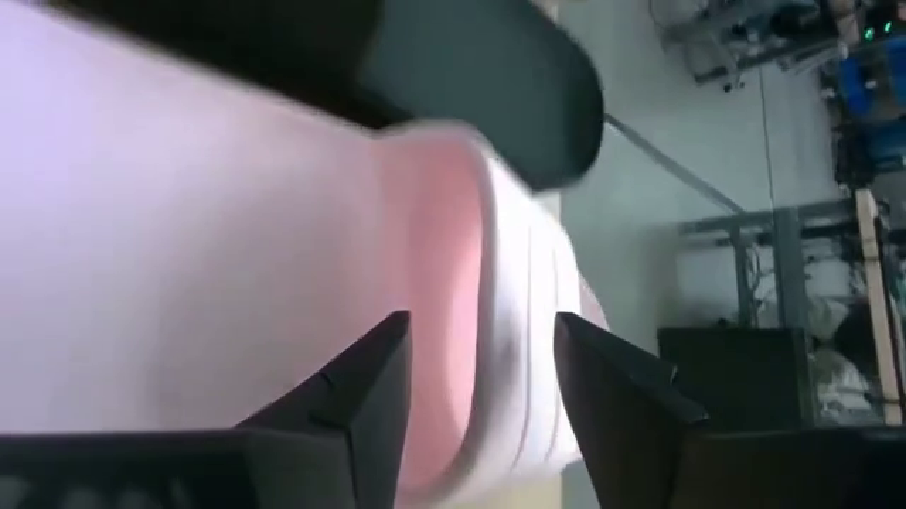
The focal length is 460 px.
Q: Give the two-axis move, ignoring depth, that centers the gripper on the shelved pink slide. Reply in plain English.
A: The in-plane displacement between the gripper axis and the shelved pink slide amounts to 6.8cm left and 2.0cm up.
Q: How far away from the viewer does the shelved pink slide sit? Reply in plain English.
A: The range from the camera to the shelved pink slide is 12.0cm.
